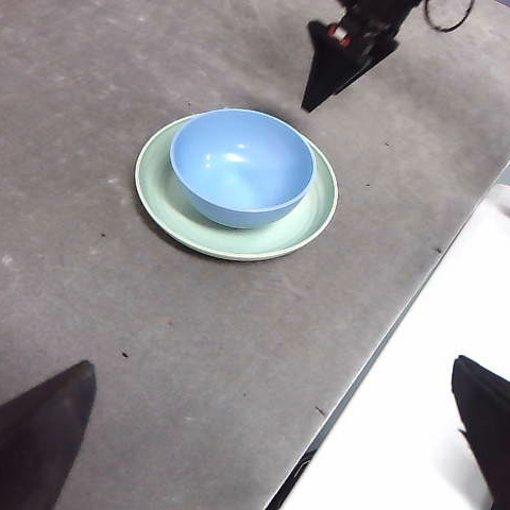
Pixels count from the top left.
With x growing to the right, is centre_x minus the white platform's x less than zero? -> yes
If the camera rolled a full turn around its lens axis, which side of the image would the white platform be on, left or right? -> right
